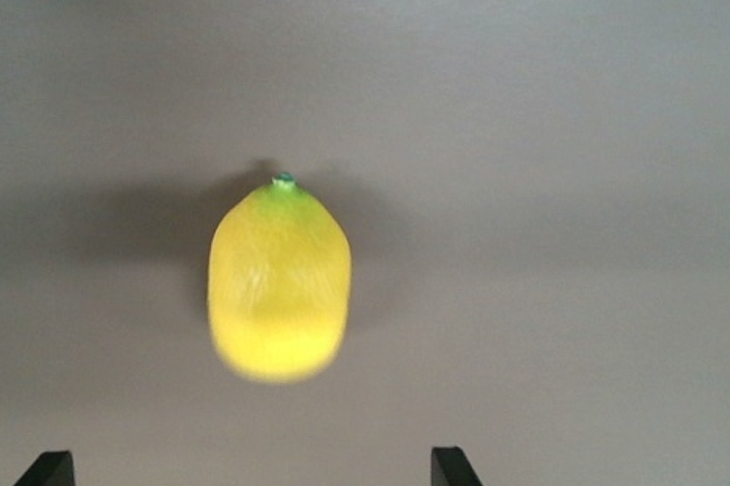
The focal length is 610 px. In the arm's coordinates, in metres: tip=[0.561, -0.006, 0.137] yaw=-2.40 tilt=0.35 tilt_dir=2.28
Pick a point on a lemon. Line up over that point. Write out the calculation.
Lemon: at (277, 278)
Where the gripper would land: (266, 298)
Error right in the image ≈ 0.004 m
Error up in the image ≈ 0.007 m
Image right, in the arm's axes = (cos(yaw), sin(yaw)) = (cos(-2.40), sin(-2.40)) = (-0.737, -0.675)
Image up, in the arm's axes = (-sin(yaw), cos(yaw)) = (0.675, -0.737)
Move = error right · image right + error up · image up = 0.004 · (-0.737, -0.675) + 0.007 · (0.675, -0.737) = (0.002, -0.008) m
New position = tip + move = (0.561, -0.006) + (0.002, -0.008) = (0.563, -0.014) m
Length of the move = √(0.002² + (-0.008)²) = 0.008 m
Lined up already (within 0.02 m)? 0.008 < 0.02, so yes
